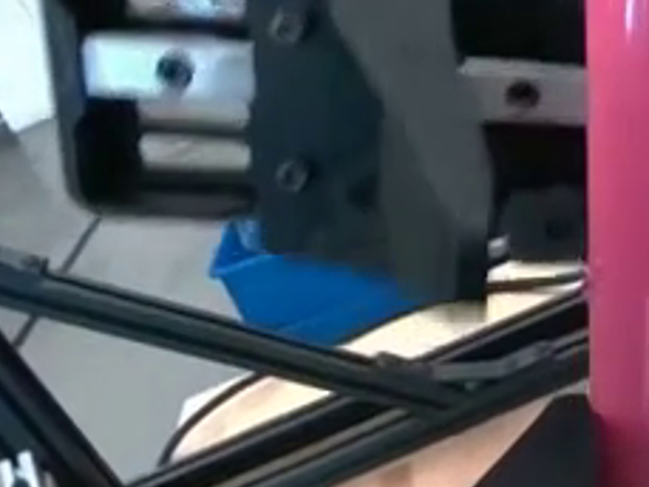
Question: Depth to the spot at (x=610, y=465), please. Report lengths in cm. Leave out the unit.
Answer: 9.7

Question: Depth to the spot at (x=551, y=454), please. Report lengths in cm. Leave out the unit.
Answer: 8.2

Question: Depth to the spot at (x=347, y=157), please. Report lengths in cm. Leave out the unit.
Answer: 15.5

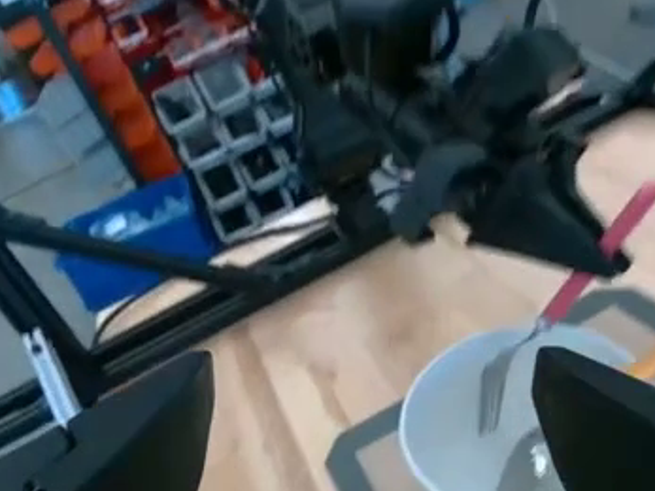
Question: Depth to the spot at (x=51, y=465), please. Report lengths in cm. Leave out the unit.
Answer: 6.2

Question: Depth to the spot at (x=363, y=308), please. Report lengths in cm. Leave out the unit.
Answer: 62.9

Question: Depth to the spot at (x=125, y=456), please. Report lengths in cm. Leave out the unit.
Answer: 6.8

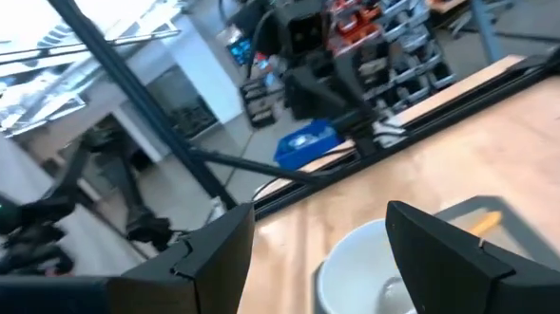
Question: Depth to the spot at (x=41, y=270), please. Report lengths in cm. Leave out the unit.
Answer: 55.6

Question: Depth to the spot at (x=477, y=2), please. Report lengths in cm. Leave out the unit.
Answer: 213.4

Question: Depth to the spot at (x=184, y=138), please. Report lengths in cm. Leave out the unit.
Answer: 70.8

